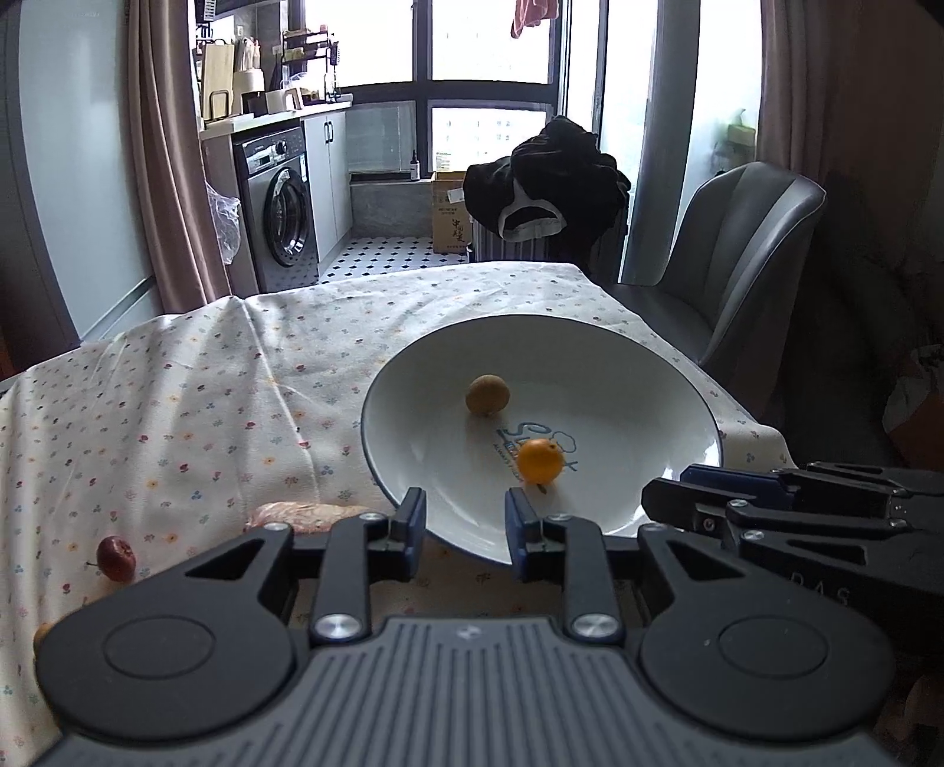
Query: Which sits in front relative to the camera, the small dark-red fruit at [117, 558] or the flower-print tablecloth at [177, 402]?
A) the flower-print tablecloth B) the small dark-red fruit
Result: B)
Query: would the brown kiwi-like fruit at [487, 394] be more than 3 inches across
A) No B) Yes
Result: A)
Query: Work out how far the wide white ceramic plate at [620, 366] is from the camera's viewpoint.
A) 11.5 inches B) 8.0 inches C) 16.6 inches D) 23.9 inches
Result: A)
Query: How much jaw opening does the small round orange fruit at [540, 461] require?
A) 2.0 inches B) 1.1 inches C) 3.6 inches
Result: B)
